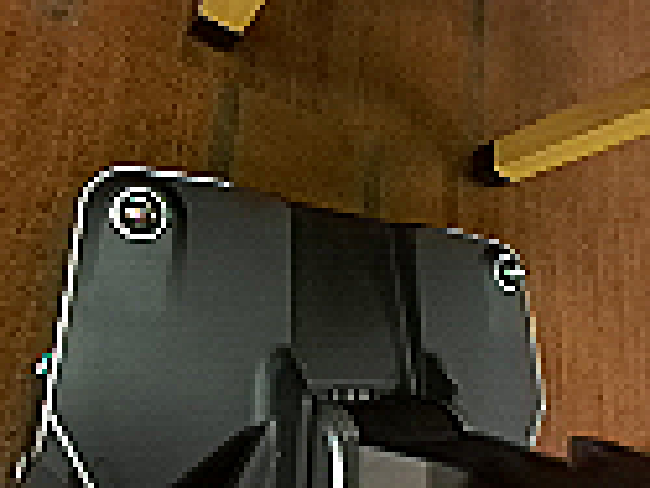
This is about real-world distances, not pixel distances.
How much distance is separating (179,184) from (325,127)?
511mm

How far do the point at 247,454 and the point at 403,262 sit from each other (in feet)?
1.896

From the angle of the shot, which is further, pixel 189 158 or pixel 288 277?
pixel 189 158

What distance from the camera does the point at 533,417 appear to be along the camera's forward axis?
695 millimetres

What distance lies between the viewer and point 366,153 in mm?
1019

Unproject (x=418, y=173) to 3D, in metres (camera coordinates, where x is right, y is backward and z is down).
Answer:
(0.216, -1.082, -0.162)

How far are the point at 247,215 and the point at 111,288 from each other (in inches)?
6.40

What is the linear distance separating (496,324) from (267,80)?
24.36 inches

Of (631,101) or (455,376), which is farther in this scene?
(631,101)

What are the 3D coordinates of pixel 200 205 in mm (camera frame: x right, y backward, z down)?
(-138, -530, -43)

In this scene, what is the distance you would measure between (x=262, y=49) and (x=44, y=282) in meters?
0.575

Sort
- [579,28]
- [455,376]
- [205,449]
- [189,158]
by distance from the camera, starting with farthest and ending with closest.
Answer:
[579,28] > [189,158] > [455,376] > [205,449]

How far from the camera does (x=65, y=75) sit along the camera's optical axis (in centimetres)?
75.5

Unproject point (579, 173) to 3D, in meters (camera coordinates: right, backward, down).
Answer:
(0.773, -1.403, -0.213)

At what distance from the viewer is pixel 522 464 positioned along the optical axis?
1.043 ft

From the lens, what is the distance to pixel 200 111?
849mm

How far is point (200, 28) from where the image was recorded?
0.854 meters

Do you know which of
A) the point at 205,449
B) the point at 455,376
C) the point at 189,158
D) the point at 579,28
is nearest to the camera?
the point at 205,449

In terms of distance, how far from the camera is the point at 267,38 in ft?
3.096

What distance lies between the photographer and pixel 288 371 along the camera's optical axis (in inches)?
20.40

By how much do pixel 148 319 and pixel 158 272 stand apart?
49 millimetres

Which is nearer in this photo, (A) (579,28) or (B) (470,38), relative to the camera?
(B) (470,38)

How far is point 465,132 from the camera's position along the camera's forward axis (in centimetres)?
118.0
